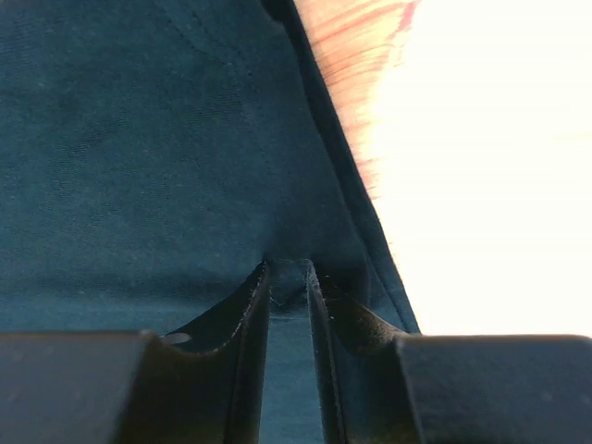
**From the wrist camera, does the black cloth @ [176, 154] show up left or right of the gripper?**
Left.

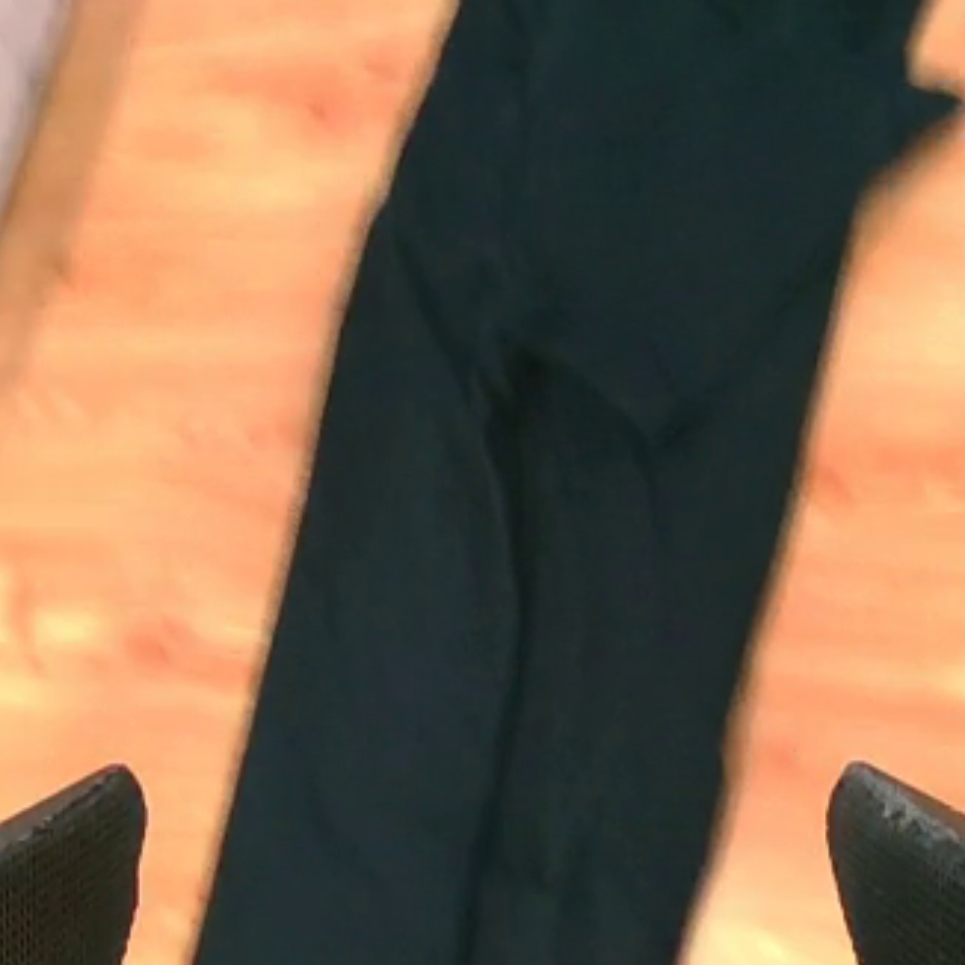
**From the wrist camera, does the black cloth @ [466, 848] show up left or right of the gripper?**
Left.

